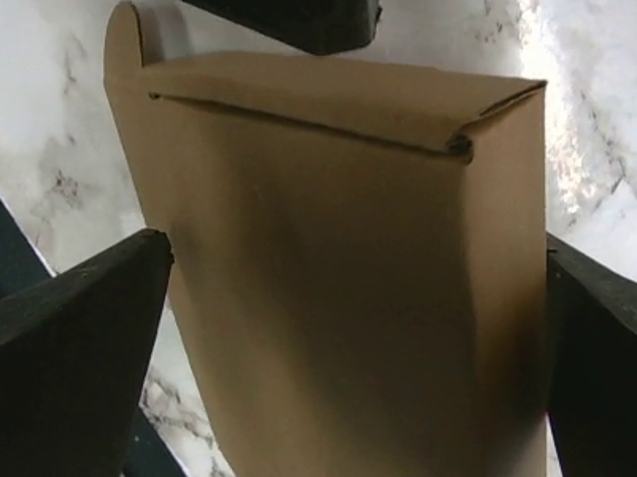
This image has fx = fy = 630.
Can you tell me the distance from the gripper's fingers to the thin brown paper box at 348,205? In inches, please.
1.9
